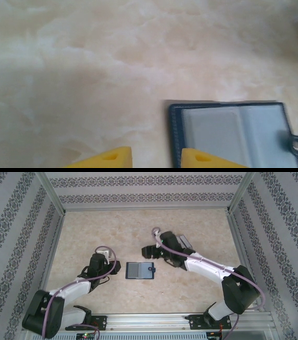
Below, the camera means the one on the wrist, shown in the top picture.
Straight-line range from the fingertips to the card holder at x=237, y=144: 0.120 meters.
